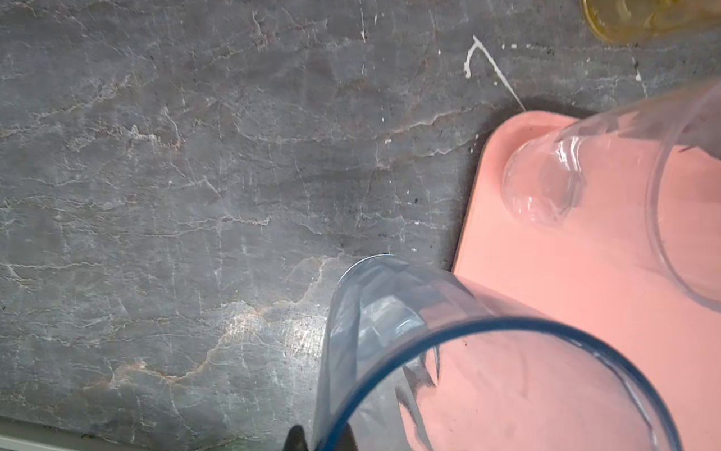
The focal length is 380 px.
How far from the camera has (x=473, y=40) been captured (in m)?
0.27

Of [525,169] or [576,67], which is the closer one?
[525,169]

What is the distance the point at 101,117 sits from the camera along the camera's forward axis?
250 mm

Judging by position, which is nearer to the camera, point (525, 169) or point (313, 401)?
point (525, 169)

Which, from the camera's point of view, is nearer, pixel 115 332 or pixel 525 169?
pixel 525 169

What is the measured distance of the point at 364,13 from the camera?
0.853ft

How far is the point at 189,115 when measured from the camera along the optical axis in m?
0.26

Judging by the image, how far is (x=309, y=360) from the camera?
28.8 cm

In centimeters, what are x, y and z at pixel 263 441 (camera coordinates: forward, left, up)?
(29.2, 7.9, -16.2)

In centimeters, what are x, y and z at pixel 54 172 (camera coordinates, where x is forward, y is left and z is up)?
(25.1, 22.2, 3.6)

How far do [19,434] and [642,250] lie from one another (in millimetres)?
424

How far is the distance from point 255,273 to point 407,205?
121 millimetres

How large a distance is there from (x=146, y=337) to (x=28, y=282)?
96 mm

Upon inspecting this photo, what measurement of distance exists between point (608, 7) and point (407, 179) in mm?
152

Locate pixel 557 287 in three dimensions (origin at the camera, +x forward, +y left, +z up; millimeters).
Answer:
(296, -144, -44)

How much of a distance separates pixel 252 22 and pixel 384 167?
0.13m

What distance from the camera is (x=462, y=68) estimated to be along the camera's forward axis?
27.2 centimetres

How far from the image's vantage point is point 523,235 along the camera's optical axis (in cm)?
28.8

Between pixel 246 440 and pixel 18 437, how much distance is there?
184 mm

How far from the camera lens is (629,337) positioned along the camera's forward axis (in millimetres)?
307

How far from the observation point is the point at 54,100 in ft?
0.81
